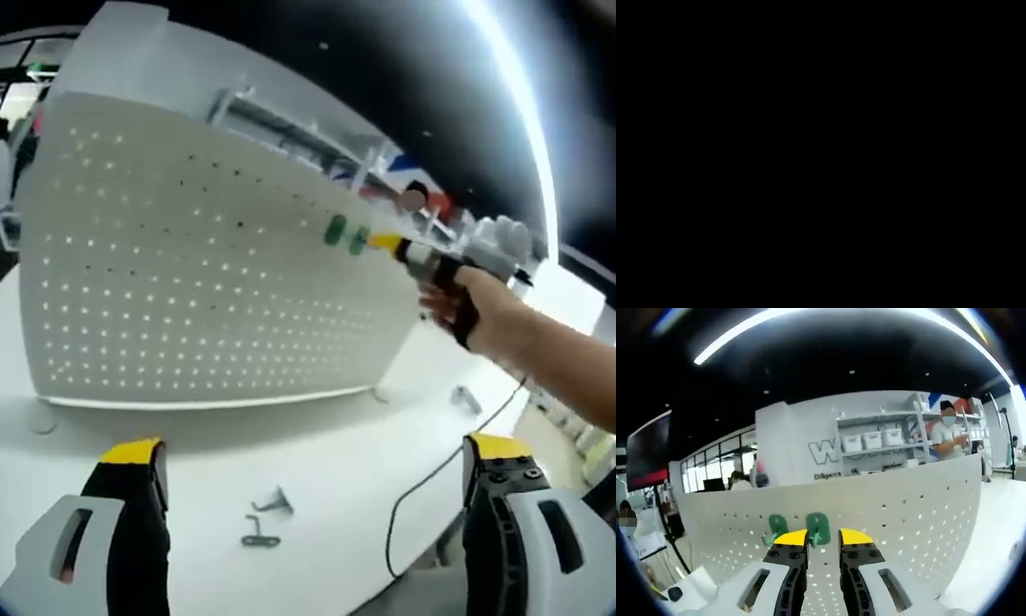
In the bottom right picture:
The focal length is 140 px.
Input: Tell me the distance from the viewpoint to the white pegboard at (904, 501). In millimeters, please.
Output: Roughly 137 mm
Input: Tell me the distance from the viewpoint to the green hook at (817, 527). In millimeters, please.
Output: Roughly 149 mm
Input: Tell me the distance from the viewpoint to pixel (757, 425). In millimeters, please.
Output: Roughly 2616 mm
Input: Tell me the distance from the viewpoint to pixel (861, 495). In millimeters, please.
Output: Roughly 143 mm
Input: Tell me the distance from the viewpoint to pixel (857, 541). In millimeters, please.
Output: Roughly 82 mm
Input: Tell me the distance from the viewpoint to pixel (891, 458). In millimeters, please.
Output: Roughly 2438 mm
